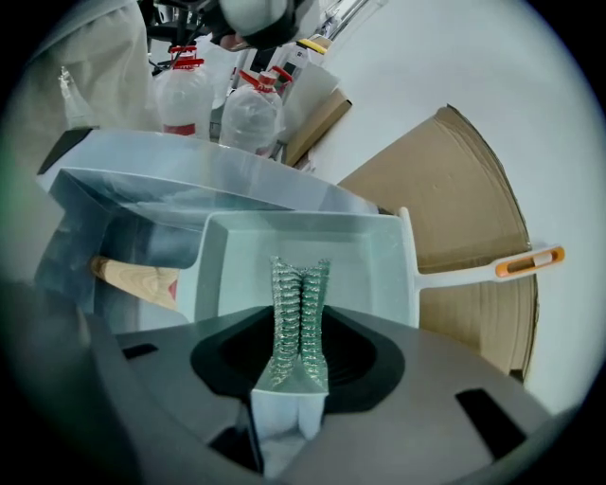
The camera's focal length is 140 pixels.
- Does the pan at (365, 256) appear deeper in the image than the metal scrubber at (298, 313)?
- Yes
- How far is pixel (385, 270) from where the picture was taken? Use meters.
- Roughly 0.131 meters
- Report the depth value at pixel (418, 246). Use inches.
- Roughly 8.2 inches
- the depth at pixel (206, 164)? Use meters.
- Roughly 0.101 meters
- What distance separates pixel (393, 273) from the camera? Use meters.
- Roughly 0.124 meters
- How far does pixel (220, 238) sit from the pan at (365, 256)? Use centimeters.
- Roughly 16.2 centimeters
